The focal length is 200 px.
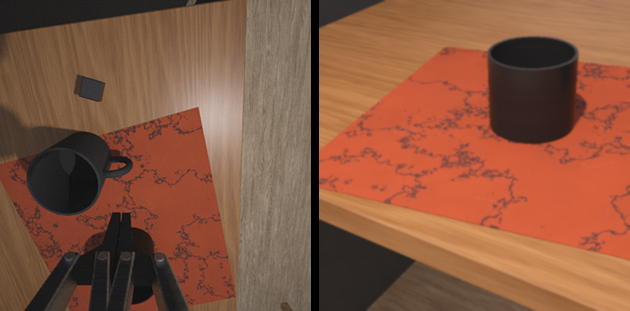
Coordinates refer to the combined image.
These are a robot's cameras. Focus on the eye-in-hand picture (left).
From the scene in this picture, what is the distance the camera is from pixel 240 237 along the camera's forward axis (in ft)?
4.24

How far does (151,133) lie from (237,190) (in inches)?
7.05

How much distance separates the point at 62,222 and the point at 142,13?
1.164 feet

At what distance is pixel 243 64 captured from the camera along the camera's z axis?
296 mm

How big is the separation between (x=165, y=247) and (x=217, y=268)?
115 millimetres

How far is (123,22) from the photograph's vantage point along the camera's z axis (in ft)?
0.88

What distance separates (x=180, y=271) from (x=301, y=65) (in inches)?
43.18

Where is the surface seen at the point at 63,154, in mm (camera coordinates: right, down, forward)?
(-148, -3, 309)

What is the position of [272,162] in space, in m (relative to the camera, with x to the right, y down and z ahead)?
(0.630, 0.036, 1.153)

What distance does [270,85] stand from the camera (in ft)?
3.38

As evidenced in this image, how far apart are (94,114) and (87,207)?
141 mm

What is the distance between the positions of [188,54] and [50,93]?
0.679ft

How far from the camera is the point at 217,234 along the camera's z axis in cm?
38.0

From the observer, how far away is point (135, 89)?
0.963ft

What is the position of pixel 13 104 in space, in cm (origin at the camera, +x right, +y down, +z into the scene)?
(-21.6, -7.7, 28.5)

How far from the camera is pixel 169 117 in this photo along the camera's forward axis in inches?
12.15

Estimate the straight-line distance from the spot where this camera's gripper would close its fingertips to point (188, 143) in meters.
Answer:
0.22

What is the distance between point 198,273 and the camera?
0.41 meters

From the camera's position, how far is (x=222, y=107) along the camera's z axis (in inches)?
12.26
